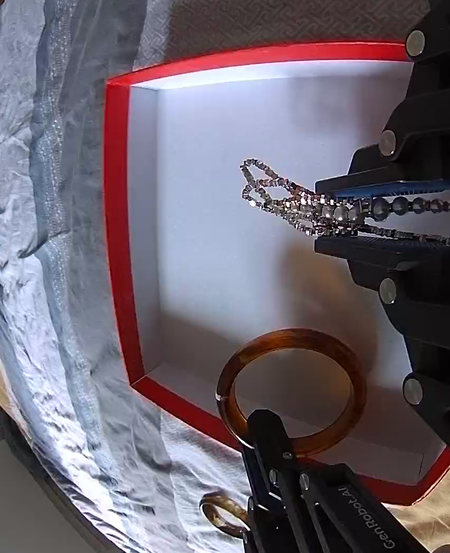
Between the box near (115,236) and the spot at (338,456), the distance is 0.18 m.
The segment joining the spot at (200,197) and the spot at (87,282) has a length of 0.19 m.
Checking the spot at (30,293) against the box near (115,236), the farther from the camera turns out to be the spot at (30,293).
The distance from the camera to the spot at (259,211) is 0.16 m.
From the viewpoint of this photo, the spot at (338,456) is 0.16 m away.
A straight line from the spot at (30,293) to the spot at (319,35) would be 0.54 m long.
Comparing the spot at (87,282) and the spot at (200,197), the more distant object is the spot at (87,282).
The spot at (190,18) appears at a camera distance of 0.15 m.
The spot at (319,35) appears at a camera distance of 0.11 m.
